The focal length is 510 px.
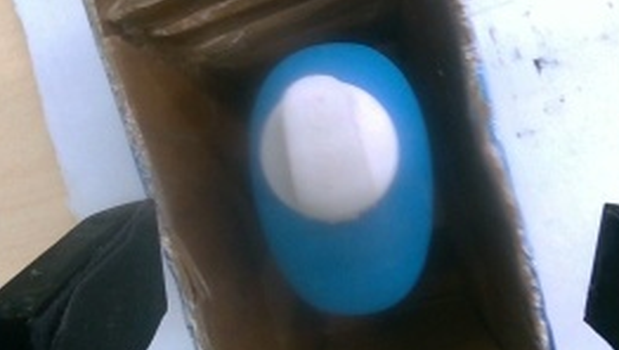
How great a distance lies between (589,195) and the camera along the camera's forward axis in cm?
29.4

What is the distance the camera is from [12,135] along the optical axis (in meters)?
0.36

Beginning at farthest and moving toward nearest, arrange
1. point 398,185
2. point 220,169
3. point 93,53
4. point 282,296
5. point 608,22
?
point 93,53 > point 608,22 > point 282,296 > point 220,169 > point 398,185

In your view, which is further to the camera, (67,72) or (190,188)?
(67,72)

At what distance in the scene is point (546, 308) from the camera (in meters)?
0.30

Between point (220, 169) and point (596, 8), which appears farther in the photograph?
point (596, 8)

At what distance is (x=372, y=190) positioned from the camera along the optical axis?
120 mm

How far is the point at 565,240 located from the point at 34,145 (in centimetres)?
35.2

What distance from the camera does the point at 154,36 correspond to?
0.19 metres

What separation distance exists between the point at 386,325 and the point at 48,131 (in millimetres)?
260

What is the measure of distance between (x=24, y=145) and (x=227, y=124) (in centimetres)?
19.9

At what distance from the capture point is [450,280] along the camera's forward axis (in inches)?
11.57

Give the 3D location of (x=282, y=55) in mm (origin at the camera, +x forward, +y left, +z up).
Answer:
(252, 13, 58)

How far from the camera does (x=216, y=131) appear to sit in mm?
222

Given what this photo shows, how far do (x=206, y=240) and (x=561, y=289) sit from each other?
0.732 feet

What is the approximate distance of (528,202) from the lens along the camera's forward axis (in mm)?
298

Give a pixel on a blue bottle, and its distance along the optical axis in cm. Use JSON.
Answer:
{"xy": [343, 176], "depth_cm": 11.7}

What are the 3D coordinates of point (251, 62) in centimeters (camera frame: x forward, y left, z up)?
(24.9, 2.8, 5.4)
